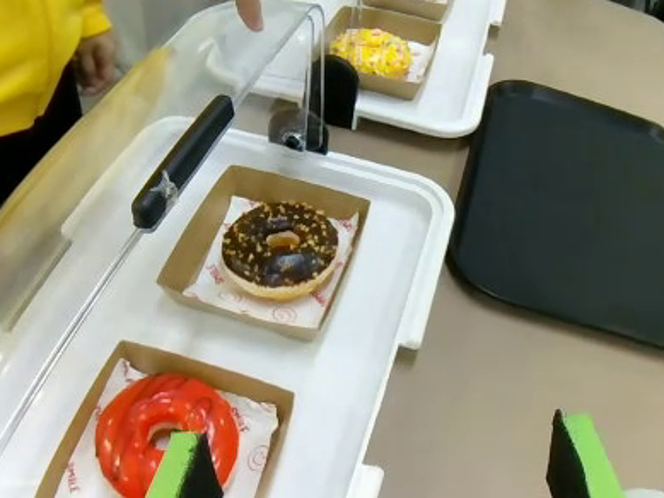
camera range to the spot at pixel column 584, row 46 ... 82 centimetres.
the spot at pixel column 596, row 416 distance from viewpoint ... 43 centimetres.
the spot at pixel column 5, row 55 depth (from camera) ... 57 centimetres.
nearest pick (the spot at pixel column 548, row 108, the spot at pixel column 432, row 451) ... The spot at pixel column 432, row 451.
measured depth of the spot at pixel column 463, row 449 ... 41 centimetres.
